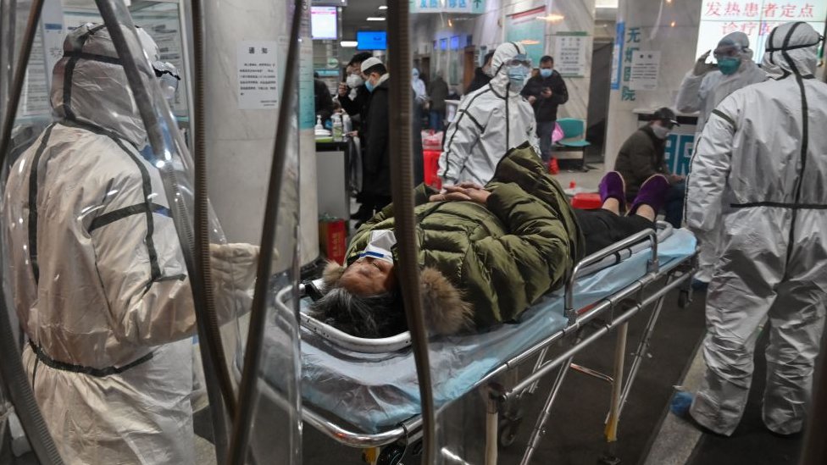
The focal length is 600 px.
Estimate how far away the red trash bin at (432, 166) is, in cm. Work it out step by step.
Opposite edges: (434, 149), (434, 188)
Actual span: about 16.6 cm
Apparent span = 188 - 149 = 39 px
Depth = focal length * actual span / apparent span = 600 * 16.6 / 39 = 255.4 cm
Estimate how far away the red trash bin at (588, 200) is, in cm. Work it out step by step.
Opposite edges: (570, 202), (601, 201)
Actual span: about 20.8 cm
Apparent span = sqrt((601 - 570)^2 + (202 - 201)^2) = 31 px
Depth = focal length * actual span / apparent span = 600 * 20.8 / 31 = 402.6 cm
